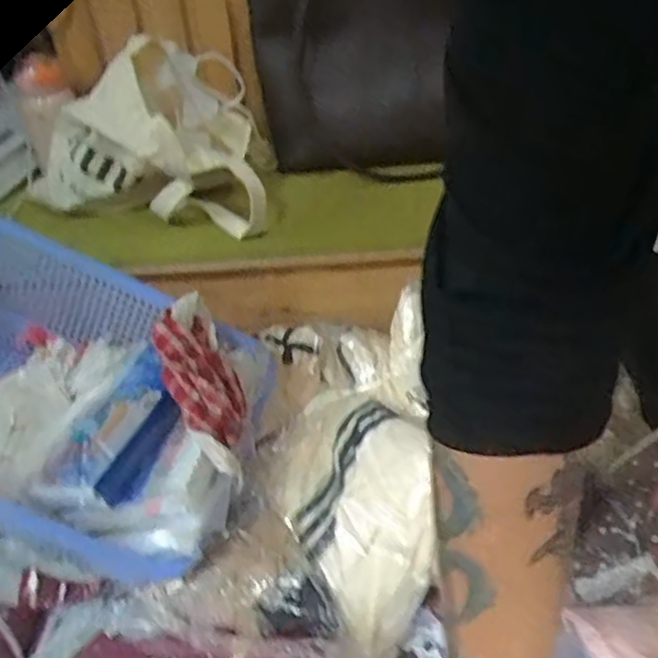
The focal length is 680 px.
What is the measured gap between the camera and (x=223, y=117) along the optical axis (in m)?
0.74

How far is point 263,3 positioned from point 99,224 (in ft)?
0.99

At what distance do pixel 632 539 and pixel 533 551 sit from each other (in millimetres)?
384

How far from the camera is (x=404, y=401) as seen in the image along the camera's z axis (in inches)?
27.89

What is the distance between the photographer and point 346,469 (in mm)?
653

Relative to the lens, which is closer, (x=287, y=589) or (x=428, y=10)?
(x=287, y=589)

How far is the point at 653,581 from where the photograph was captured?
658 millimetres

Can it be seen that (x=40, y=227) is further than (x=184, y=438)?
Yes

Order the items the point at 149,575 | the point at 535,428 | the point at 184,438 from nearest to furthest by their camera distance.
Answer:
the point at 535,428 < the point at 149,575 < the point at 184,438

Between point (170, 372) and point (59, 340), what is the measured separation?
0.18 metres

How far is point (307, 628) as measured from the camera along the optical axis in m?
0.56

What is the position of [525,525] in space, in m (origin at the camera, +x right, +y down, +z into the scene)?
(0.099, 0.099, 0.342)

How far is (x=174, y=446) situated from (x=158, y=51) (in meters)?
0.41

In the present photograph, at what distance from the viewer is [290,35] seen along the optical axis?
74.7cm

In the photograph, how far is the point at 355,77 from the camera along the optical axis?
2.549 ft

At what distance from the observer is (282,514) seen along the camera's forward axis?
2.096ft

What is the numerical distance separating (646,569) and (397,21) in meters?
0.65

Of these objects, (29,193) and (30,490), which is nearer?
(30,490)

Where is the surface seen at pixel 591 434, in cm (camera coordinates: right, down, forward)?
(13.5, 5.4, 35.0)

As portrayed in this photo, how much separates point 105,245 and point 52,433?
205 millimetres

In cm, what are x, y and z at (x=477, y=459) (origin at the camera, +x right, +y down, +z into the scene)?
(7.4, 6.5, 33.7)

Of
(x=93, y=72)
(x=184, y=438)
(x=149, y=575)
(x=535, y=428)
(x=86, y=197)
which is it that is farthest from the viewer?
(x=93, y=72)

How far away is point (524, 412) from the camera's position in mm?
347
